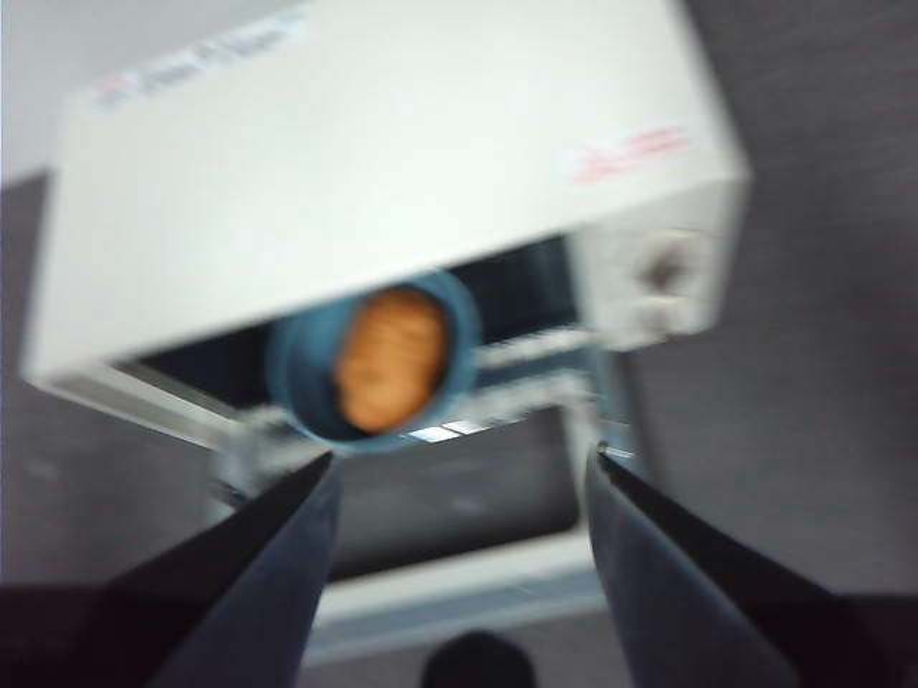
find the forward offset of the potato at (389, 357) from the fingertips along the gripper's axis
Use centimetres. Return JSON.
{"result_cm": 21.8}

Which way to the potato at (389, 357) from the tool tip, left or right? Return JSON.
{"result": "left"}

